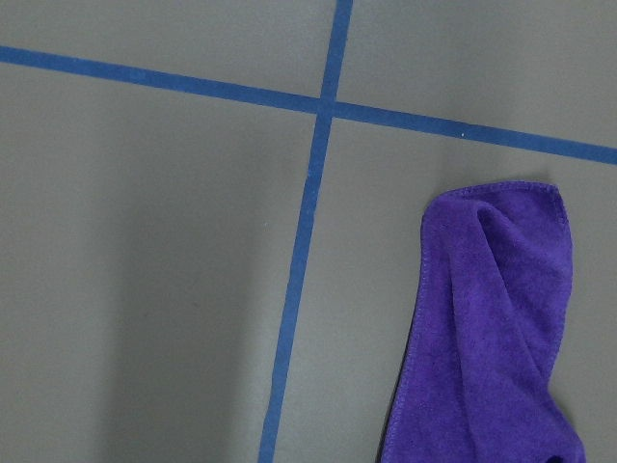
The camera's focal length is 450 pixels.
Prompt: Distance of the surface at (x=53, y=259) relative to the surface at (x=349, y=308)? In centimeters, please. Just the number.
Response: 19.5

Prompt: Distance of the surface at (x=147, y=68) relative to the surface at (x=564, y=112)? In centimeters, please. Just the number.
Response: 26.3

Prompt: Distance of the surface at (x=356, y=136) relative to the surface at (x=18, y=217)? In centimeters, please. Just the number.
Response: 22.4

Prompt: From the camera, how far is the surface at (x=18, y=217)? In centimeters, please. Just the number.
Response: 28.9

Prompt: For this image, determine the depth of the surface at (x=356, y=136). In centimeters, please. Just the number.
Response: 28.1

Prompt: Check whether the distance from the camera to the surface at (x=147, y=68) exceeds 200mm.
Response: yes

